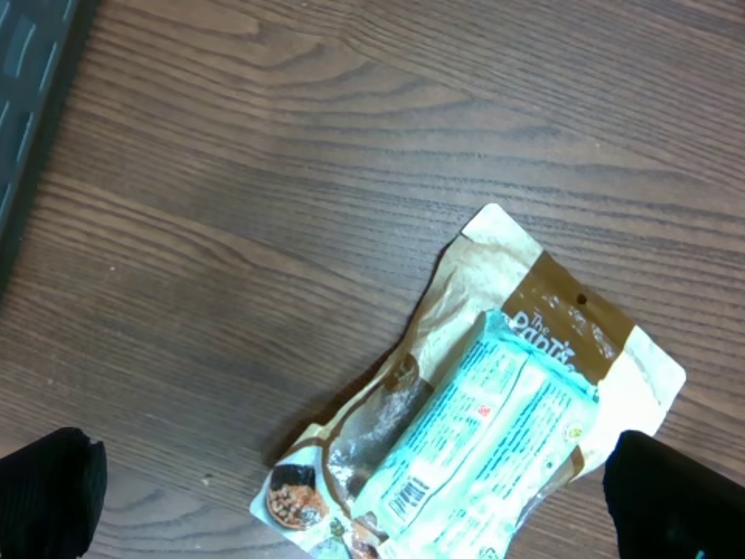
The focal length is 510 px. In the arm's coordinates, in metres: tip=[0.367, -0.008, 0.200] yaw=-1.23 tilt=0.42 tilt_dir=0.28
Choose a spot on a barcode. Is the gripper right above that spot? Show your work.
Barcode: pixel (408, 497)
Going straight down, the gripper lands at: (325, 324)
Error right in the picture ≈ 0.043 m
Error up in the picture ≈ -0.082 m
Picture right, in the arm's axes = (cos(yaw), sin(yaw)) = (cos(-1.23), sin(-1.23)) = (0.334, -0.942)
Picture up, in the arm's axes = (-sin(yaw), cos(yaw)) = (0.942, 0.334)
Move = error right × picture right + error up × picture up = 0.043 × (0.334, -0.942) + (-0.082) × (0.942, 0.334) = (-0.063, -0.068) m
Target = tip + move = (0.367, -0.008) + (-0.063, -0.068) = (0.304, -0.076) m
Length of the move = √((-0.063)² + (-0.068)²) = 0.093 m
Lined up (within 0.02 m)? 0.093 ≥ 0.02, so no
